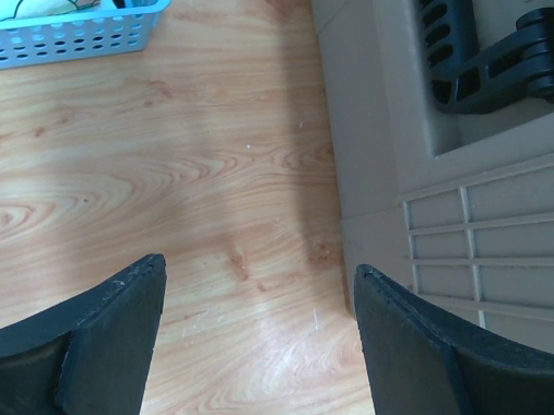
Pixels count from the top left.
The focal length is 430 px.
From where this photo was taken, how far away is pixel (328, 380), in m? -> 0.424 metres.
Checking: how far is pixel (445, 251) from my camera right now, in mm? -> 210 millimetres.
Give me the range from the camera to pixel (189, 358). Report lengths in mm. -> 376 millimetres.
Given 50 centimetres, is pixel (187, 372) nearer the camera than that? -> Yes.
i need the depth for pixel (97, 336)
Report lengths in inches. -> 3.5 inches.
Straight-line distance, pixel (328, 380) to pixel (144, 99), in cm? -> 32.5 centimetres.
